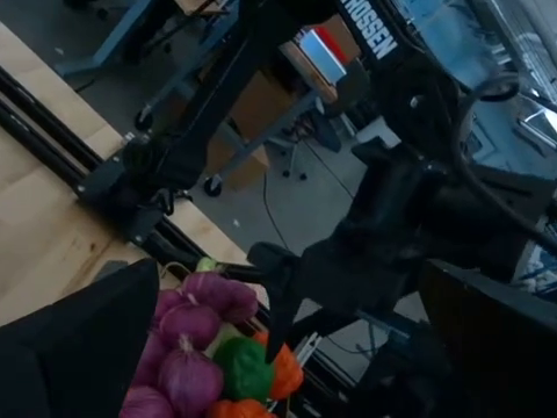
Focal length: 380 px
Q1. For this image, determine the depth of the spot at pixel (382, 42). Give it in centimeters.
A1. 33.4

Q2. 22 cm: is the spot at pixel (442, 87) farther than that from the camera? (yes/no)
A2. Yes

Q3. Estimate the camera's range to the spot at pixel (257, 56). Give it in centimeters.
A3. 46.5

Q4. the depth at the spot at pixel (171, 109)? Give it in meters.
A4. 2.248

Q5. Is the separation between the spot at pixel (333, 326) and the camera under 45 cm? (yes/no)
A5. No

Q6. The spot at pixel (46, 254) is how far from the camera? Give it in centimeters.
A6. 44.8

